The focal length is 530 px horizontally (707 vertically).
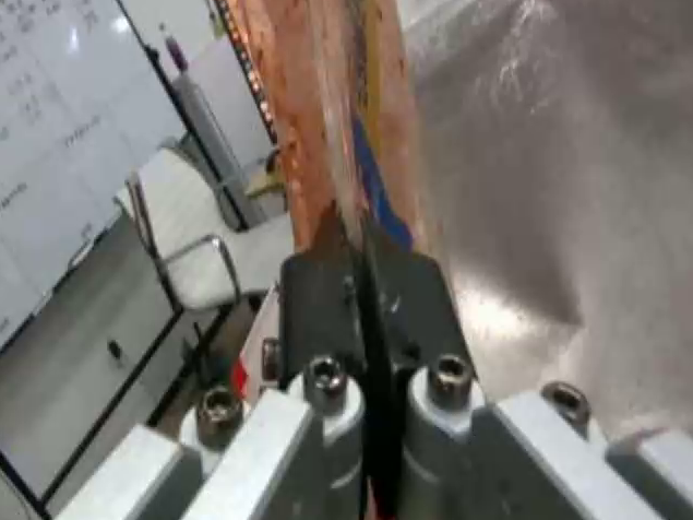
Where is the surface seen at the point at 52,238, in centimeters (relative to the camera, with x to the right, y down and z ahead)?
(-144.7, -7.9, 248.9)

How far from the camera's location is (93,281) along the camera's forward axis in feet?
9.104

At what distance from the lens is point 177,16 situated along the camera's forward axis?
3303 millimetres

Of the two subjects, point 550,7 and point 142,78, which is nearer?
point 550,7

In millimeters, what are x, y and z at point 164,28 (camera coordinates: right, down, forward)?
(-1147, -1091, 3220)

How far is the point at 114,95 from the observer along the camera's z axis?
286.7 cm

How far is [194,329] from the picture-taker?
10.223 ft

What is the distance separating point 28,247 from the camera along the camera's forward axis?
7.888 ft

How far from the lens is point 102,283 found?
2.815m

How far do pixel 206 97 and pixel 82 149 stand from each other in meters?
0.906

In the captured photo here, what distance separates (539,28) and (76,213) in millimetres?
2706

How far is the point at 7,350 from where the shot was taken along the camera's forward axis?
2.276 m

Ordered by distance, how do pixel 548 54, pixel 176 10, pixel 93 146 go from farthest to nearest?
pixel 176 10, pixel 93 146, pixel 548 54

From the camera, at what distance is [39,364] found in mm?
2510

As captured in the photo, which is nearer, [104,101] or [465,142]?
[465,142]

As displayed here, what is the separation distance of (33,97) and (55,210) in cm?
43.4

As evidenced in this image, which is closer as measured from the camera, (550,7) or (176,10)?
(550,7)

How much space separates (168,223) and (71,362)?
83.3cm

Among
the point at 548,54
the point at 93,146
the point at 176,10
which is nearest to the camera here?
the point at 548,54

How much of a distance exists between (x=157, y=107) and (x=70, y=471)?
5.295 feet

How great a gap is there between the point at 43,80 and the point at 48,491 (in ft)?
4.926

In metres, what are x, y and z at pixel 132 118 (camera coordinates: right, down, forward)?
(-1.239, -0.615, 2.957)

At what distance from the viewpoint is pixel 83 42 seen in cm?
274.5
